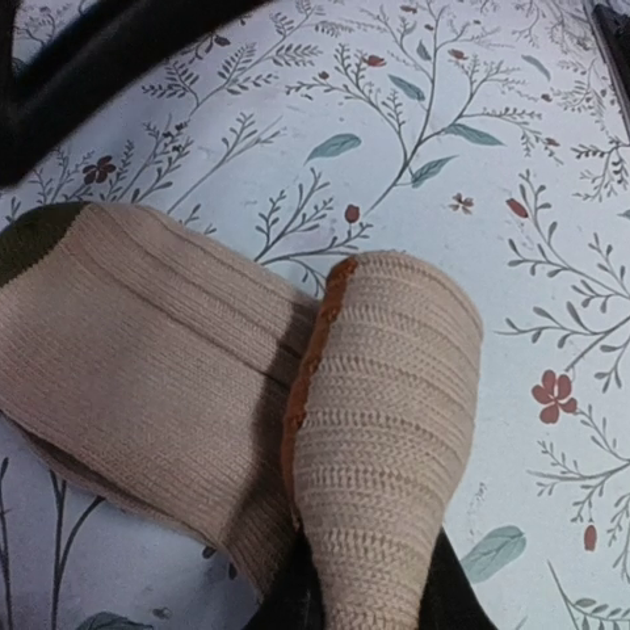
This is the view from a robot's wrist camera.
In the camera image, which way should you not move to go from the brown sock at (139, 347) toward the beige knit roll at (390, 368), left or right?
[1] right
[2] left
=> 2
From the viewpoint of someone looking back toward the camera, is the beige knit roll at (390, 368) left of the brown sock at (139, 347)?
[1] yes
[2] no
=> 1
